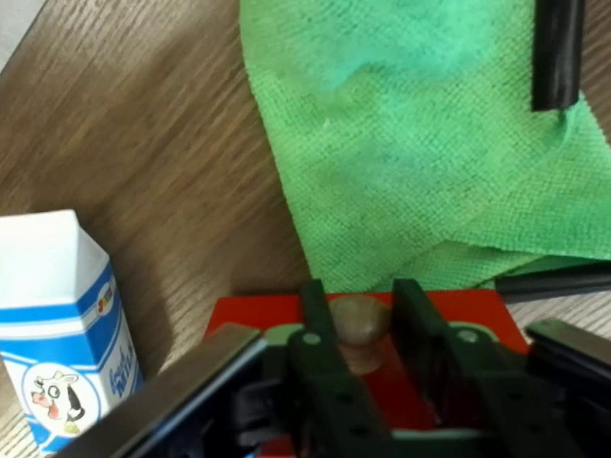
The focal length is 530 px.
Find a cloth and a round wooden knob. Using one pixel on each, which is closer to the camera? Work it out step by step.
Cloth: pixel (453, 189), depth ≈ 19.6 cm
Round wooden knob: pixel (360, 314), depth ≈ 17.5 cm
Compare the depths: 17.5 < 19.6
Closer: round wooden knob
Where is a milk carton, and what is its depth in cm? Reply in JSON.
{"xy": [51, 296], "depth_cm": 20.2}
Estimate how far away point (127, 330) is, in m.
0.248
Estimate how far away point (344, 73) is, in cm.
17.5
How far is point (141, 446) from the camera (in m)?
0.090
